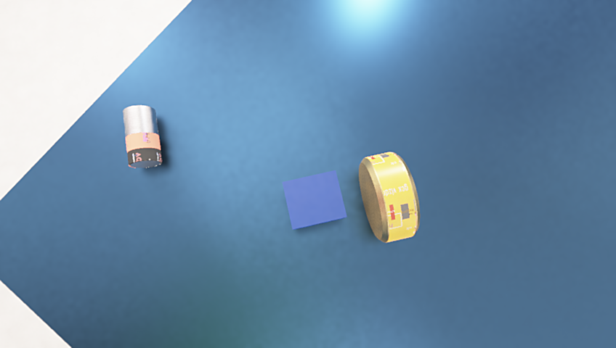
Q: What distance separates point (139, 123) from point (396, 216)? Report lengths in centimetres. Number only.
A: 27.7
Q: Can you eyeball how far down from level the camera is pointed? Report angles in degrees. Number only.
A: 81
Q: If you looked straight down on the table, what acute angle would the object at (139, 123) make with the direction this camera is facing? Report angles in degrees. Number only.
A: 11
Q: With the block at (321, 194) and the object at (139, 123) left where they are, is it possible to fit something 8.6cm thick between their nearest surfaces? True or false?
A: true
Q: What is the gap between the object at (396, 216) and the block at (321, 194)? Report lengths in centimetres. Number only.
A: 2.6
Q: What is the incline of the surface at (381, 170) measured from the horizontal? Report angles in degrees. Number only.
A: 32
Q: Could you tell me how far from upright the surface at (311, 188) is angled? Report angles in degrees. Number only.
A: 90
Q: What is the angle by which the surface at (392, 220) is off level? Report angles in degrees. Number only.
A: 32
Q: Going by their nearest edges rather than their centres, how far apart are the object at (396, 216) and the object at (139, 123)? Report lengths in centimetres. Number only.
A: 21.3
